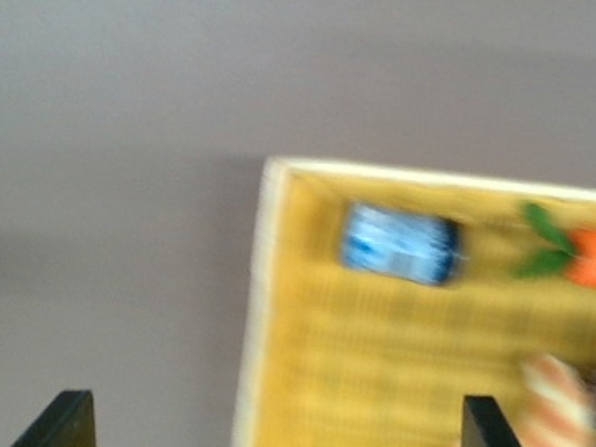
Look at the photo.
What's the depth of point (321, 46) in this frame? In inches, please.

Roughly 17.6 in from the viewpoint.

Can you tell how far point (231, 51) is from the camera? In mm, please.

Looks like 454 mm.

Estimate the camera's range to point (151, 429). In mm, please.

Its depth is about 520 mm.

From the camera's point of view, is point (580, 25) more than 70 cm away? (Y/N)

N

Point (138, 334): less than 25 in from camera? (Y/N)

Y

